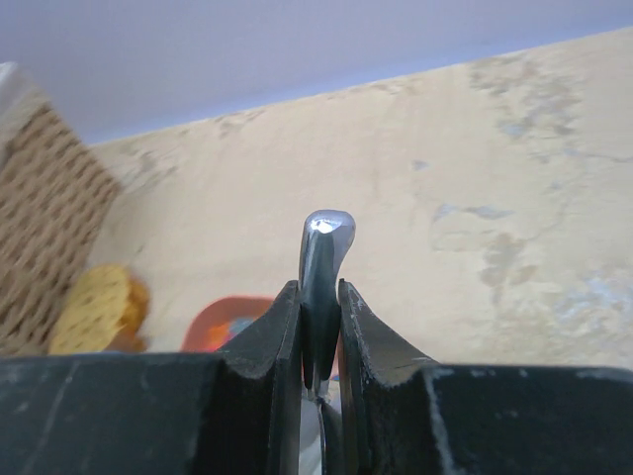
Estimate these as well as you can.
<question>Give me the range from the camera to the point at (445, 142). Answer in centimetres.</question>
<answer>44.2 centimetres</answer>
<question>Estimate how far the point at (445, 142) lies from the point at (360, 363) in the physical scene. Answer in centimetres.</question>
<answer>41.2 centimetres</answer>
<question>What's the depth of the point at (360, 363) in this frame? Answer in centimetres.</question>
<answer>7.7 centimetres</answer>
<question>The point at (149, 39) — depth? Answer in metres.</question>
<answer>0.510 metres</answer>
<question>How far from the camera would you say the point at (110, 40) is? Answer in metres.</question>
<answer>0.510 metres</answer>
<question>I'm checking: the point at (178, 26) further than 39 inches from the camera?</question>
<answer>No</answer>
